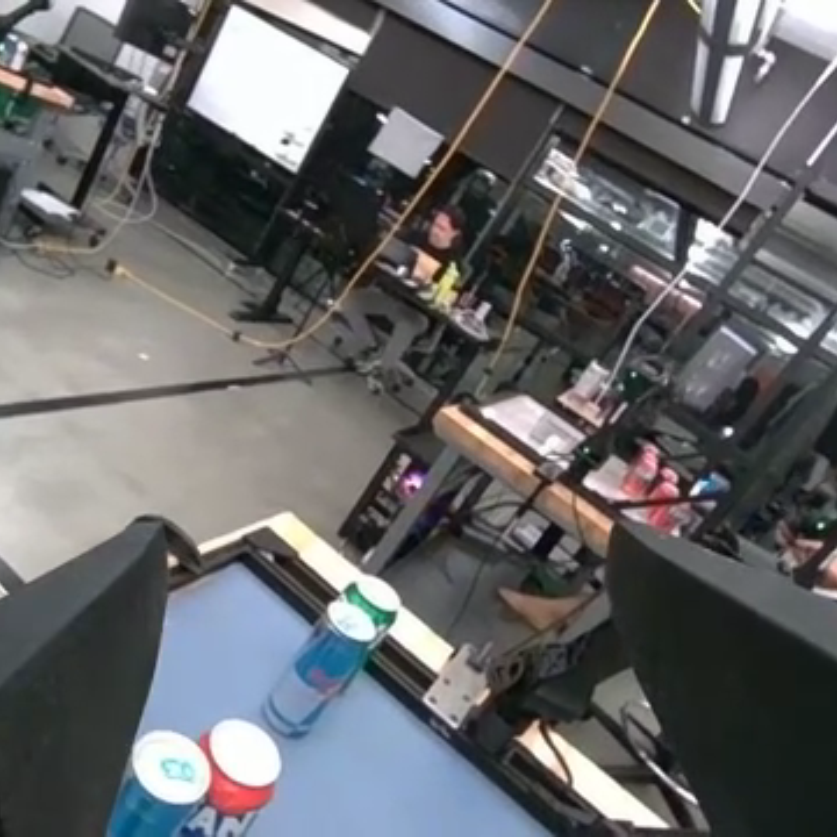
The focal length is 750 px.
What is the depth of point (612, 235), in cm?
402.5
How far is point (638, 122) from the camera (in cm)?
387.0
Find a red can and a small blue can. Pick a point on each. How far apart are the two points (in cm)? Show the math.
Red can: at (242, 752), depth ≈ 52.8 cm
Small blue can: at (335, 652), depth ≈ 70.4 cm
Offset in the image plane ≈ 7.2 cm
Depth offset = 70.4 − 52.8 = 17.6 cm
Straight-line distance = √(offset in the image plane² + depth offset²) = √(7.2² + 17.6²) = 19.0 cm
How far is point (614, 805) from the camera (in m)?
0.915
